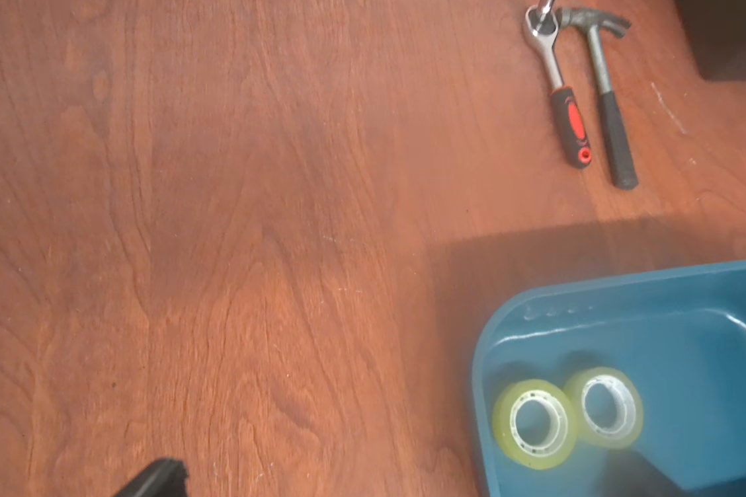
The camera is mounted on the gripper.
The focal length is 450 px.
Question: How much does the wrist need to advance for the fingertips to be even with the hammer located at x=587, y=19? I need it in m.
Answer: 0.374 m.

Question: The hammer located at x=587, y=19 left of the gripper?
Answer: No.

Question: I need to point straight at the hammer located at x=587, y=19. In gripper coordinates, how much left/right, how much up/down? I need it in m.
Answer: Right by 0.170 m; up by 0.053 m.

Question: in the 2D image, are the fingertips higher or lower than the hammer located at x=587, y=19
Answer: Lower.

